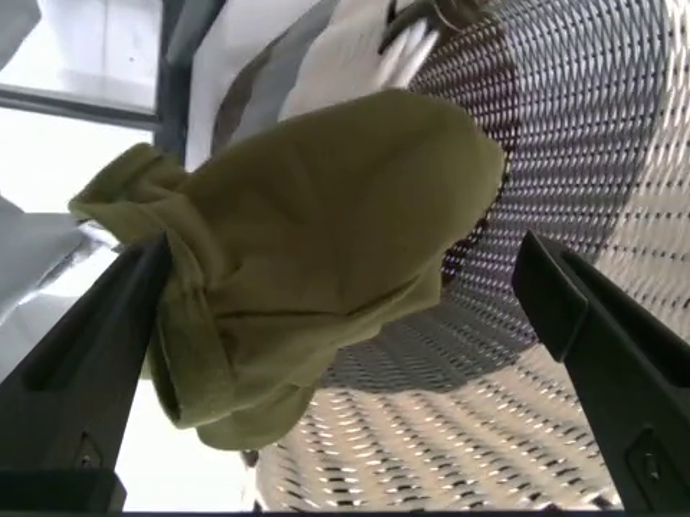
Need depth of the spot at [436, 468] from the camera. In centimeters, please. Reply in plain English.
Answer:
About 27.0 cm from the camera.
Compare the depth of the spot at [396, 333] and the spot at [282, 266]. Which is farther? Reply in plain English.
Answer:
That would be the spot at [396, 333].
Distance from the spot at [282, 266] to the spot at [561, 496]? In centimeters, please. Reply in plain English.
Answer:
approx 20.2 cm
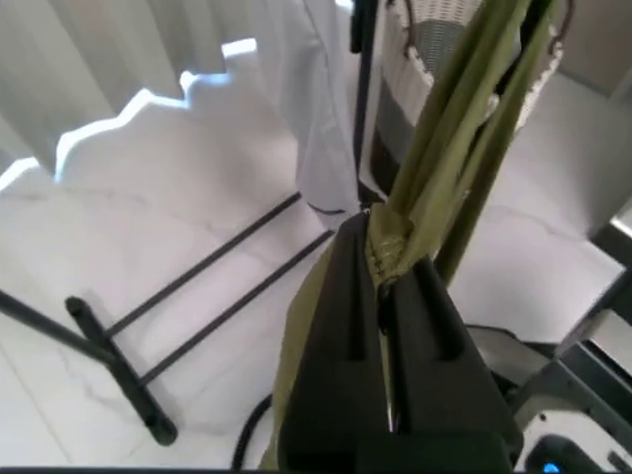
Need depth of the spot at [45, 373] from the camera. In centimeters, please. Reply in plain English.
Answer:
About 93.2 cm from the camera.
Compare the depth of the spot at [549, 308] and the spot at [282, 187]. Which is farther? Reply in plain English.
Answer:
That would be the spot at [282, 187].
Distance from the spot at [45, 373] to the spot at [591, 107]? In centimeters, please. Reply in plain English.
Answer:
approx 168.2 cm
